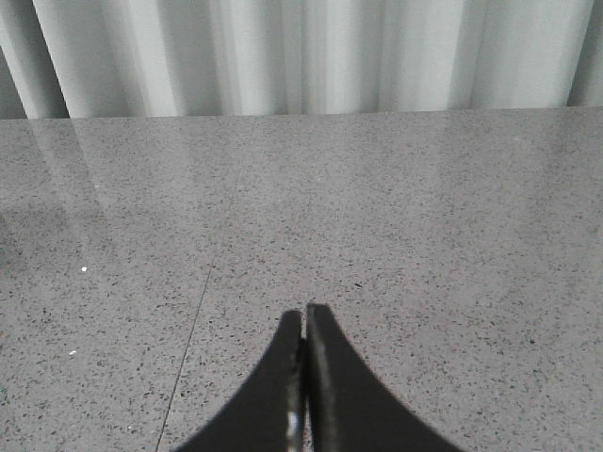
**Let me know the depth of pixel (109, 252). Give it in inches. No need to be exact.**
Close to 17 in.

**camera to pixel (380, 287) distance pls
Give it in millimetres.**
It's about 370 mm away.

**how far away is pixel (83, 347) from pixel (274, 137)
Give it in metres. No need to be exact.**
I get 0.36 m.

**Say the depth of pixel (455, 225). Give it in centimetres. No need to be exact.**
I'd say 44 cm.

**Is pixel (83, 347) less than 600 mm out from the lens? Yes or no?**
Yes

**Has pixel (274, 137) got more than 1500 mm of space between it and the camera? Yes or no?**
No

